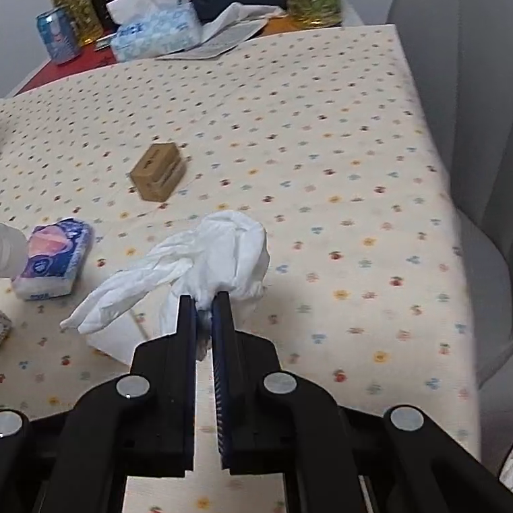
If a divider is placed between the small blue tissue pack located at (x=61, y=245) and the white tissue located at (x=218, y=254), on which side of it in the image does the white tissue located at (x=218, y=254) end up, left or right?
Right.
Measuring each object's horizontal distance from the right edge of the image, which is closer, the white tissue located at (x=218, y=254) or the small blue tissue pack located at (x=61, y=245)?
The white tissue.
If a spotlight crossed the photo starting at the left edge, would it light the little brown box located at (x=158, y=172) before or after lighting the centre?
Before.
